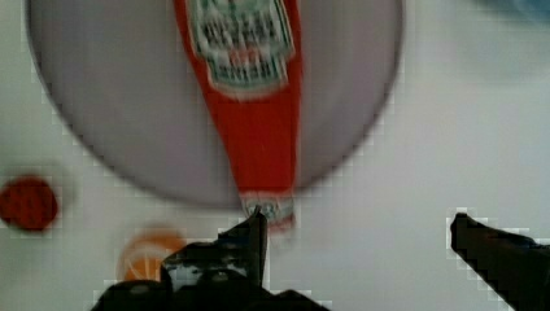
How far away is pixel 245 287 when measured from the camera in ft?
0.322

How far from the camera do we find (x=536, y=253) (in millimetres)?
122

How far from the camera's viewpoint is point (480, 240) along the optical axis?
0.472ft

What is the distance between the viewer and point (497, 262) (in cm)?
13.7
